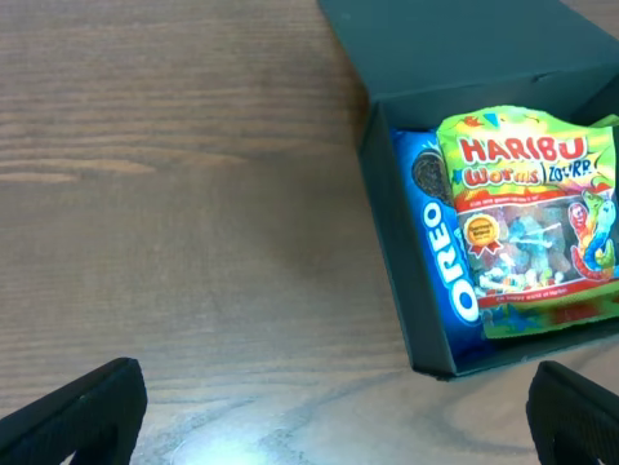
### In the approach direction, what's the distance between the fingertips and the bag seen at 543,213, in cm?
22.1 centimeters.

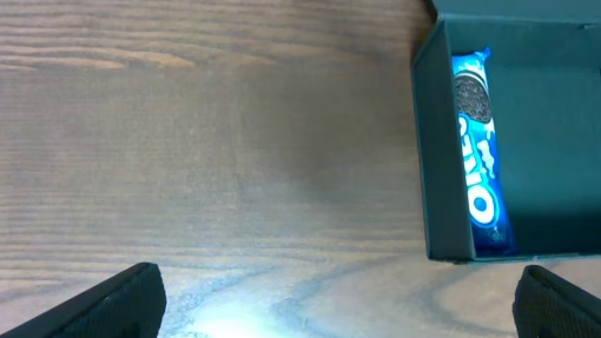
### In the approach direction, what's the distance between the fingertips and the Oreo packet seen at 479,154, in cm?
20.5 centimeters.

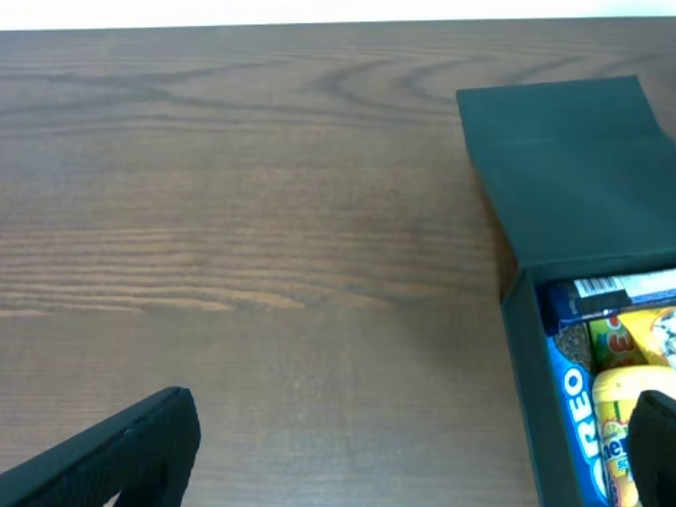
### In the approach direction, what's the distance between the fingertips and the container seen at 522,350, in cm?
21.3 centimeters.

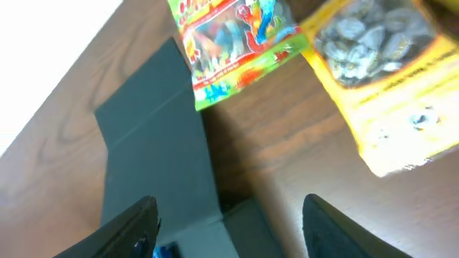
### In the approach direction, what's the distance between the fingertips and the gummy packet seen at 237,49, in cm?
20.0 centimeters.

